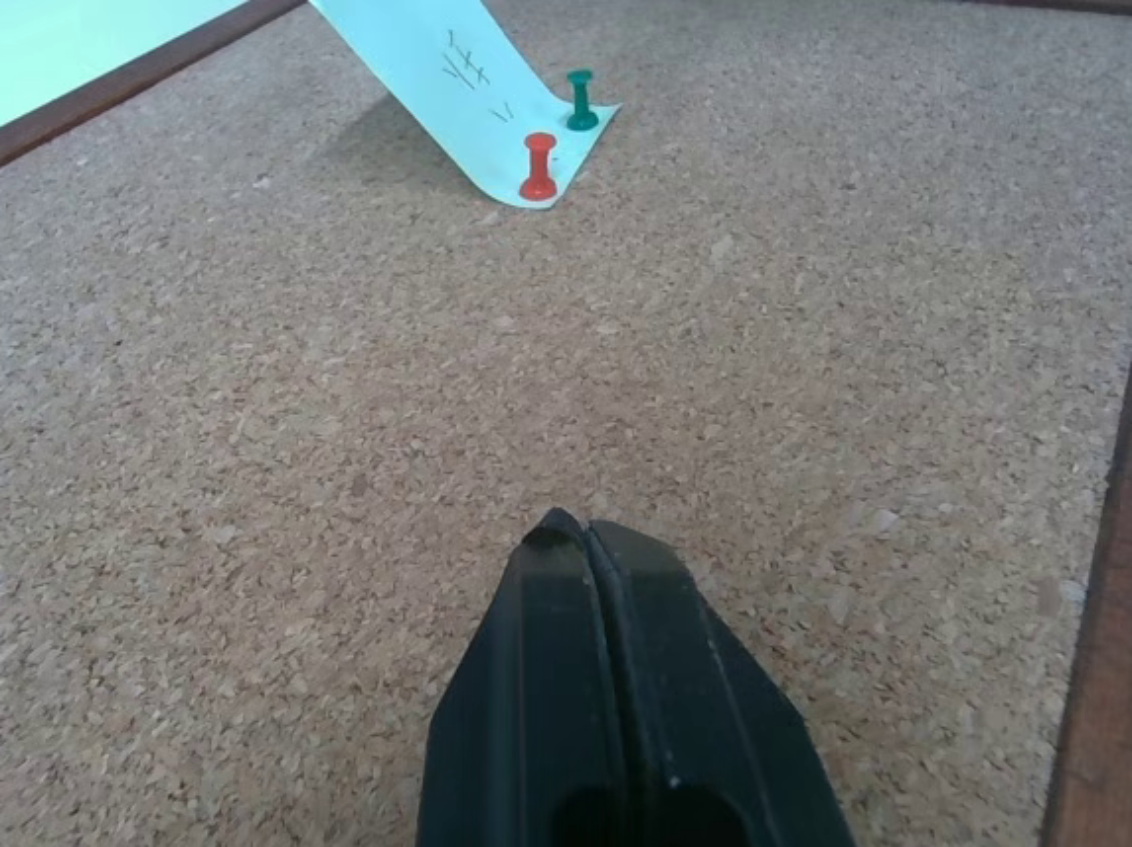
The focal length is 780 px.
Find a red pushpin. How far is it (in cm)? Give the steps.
Position in the image: (540, 188)
Opposite edges: (538, 133), (538, 200)
Apparent span = 200 - 133 = 67 px
True span ≈ 1.4 cm
Depth = focal length × true span / apparent span = 780 × 1.4 / 67 = 16.3 cm
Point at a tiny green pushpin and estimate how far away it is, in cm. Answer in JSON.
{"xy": [583, 119], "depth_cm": 19.0}
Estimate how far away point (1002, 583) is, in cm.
10.0
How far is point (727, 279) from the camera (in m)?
0.145
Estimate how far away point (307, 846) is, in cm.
8.7
